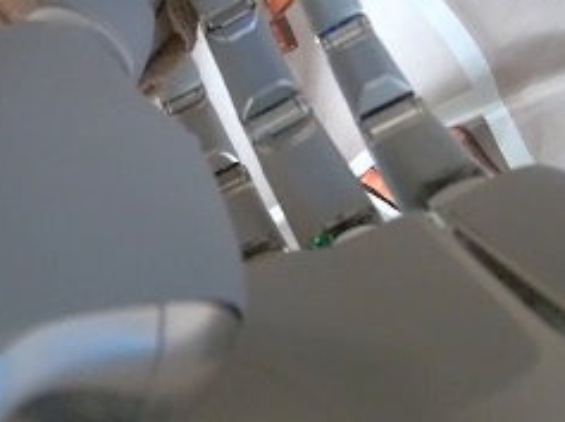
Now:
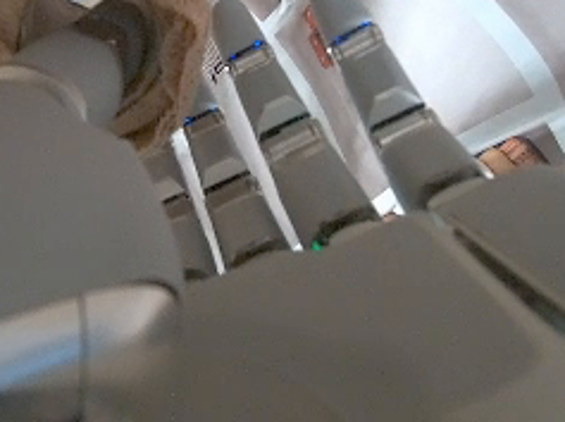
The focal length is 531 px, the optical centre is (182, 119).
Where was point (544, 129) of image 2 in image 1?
[481, 121]
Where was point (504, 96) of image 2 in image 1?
[446, 87]
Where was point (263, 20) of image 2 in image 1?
hidden
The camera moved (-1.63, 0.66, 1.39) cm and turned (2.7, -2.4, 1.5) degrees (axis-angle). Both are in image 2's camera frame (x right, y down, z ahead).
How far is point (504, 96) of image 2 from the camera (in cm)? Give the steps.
Same point in image 1: (446, 87)
Lens distortion: small
Corrected for the turn = (446, 87) rotated by (-2.7, 2.4, -1.5) degrees = (473, 104)
Parallax in x = 473 - 504 = -31 px
Pixels from centre = 473 - 182 = 291 px
Depth = (focal length * move right - pixels from centre * move ahead) / parallax = (531 * (-1.63) - 291 * 1.39) / (-31) = (-865.53 - 404.49) / (-31) = -1270.02 / (-31) = 41.0 cm
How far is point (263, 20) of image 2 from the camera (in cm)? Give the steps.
Same point in image 1: hidden, so can't triangulate
Depth: about 53.9 cm
